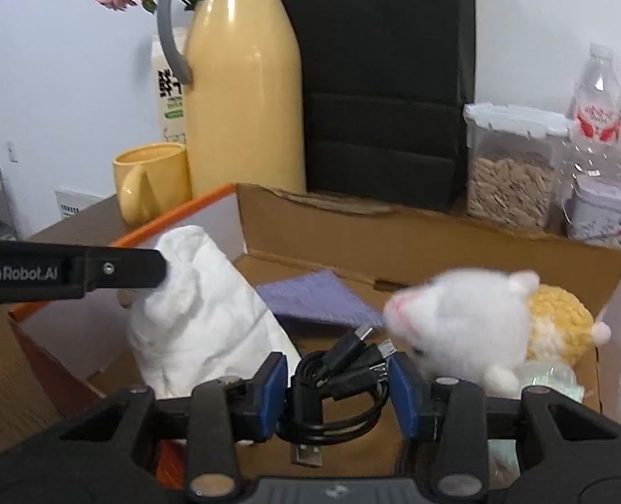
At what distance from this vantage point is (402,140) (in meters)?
0.471

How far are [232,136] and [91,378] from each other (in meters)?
0.279

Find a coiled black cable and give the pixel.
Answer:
(338, 389)

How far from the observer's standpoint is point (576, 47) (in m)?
0.405

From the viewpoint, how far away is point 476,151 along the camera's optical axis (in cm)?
42.0

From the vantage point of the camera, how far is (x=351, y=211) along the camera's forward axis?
1.038 ft

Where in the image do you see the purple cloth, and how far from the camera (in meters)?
[315, 299], 0.295 meters

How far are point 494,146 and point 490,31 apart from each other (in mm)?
189

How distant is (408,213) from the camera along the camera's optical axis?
0.296m

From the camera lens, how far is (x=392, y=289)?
0.324m

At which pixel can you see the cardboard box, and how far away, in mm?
(428,223), 291 mm

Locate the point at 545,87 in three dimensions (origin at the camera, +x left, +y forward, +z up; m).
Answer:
(-0.298, 0.450, 0.215)

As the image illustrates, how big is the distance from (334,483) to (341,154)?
1.610 feet

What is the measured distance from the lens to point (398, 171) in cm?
48.6

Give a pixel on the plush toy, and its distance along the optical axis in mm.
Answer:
[485,330], 144 mm

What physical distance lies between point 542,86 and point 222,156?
1.330ft

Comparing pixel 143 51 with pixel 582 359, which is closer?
pixel 582 359

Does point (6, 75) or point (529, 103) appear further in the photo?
point (6, 75)

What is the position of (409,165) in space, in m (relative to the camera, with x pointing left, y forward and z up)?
(-0.115, 0.476, 0.102)

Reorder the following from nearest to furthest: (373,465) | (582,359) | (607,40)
(373,465), (582,359), (607,40)

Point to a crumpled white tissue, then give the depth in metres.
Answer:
(202, 313), 0.210 metres

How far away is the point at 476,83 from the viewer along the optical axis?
49.7 cm
